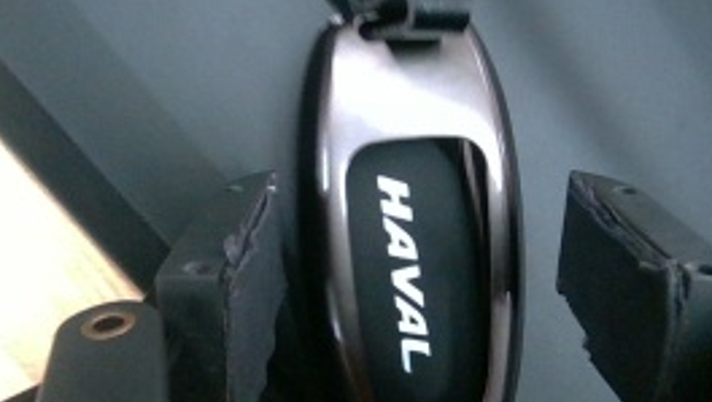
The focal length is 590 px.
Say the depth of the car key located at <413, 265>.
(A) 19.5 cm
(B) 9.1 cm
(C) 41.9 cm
B
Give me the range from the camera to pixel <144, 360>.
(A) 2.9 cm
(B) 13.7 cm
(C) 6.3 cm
C
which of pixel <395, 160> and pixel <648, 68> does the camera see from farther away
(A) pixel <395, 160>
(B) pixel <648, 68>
B
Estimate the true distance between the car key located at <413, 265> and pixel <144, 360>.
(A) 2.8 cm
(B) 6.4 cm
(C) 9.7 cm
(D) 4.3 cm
D
